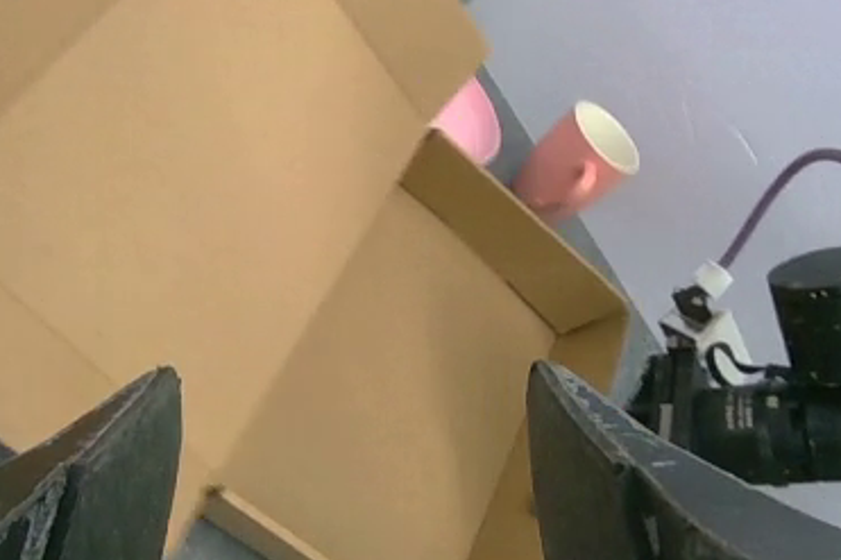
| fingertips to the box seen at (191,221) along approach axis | 20.4 cm. |
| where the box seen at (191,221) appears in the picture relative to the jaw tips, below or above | Above. |
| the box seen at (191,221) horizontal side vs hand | Left. |
